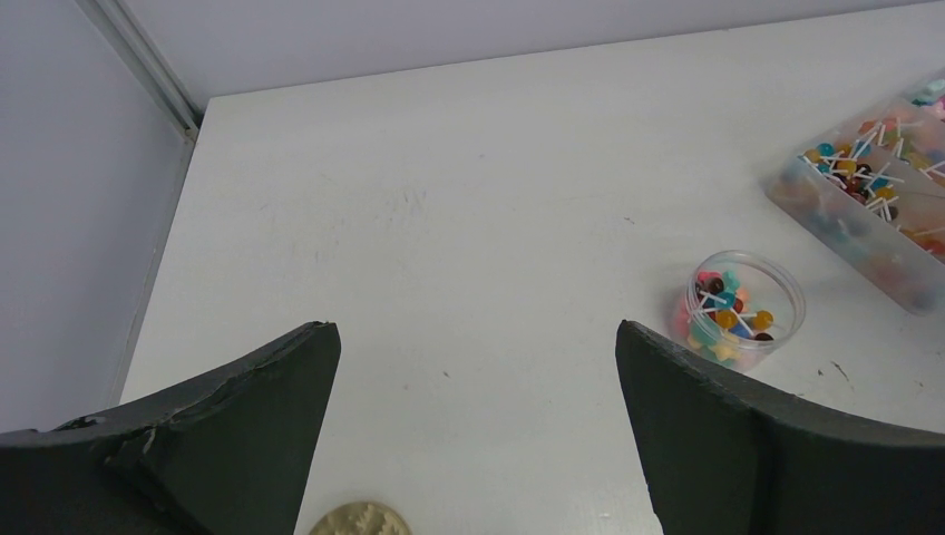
How far left or right of the fingertips is the small round cup located at column 739, row 311 in inches? Reply in plain English.
Answer: Compared with the fingertips, the small round cup located at column 739, row 311 sits off to the side by 8.1 inches to the right.
Forward gap along the gripper's axis between gripper tips and the small round cup located at column 739, row 311 in inches? Reply in plain English.
Answer: In the pointing direction, the distance still to close between the jaws and the small round cup located at column 739, row 311 is 5.4 inches.
